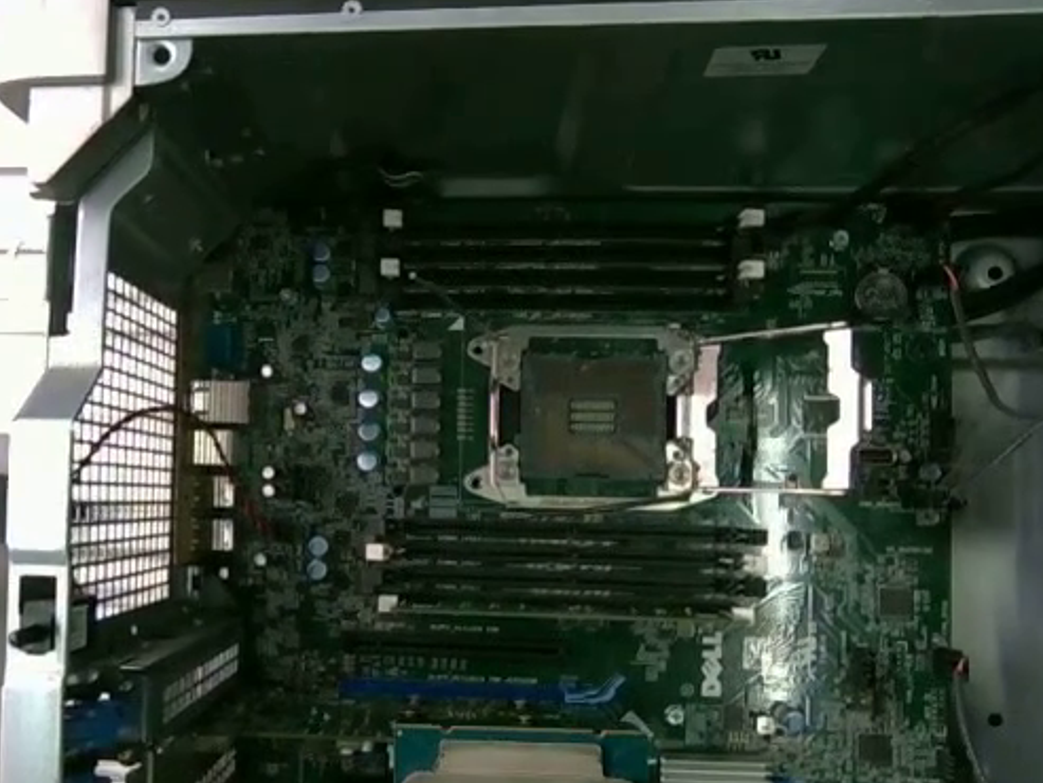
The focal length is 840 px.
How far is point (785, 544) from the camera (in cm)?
33.6
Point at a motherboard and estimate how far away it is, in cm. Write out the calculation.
Location: (582, 464)
Edge pixels: (211, 561), (947, 579)
Span in the image = √((947 - 211)² + (579 - 561)²) = 736 px
Real span ≈ 29.8 cm
Distance from the camera = focal length · real span / span in the image = 840 · 29.8 / 736 = 34.0 cm
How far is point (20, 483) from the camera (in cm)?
21.1
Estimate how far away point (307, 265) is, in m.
0.358
